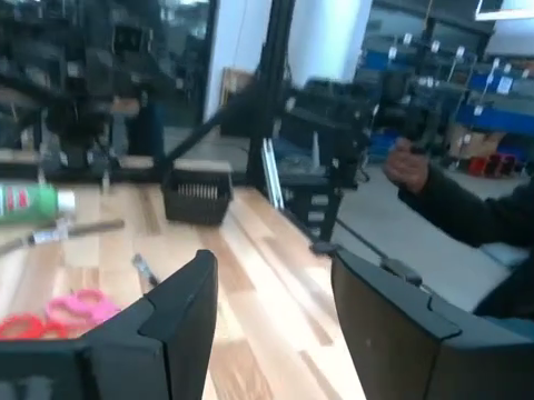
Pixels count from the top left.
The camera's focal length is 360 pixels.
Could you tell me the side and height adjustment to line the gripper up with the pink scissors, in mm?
Roughly 174 millimetres left and 161 millimetres down.
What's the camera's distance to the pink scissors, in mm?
Estimated at 346 millimetres.
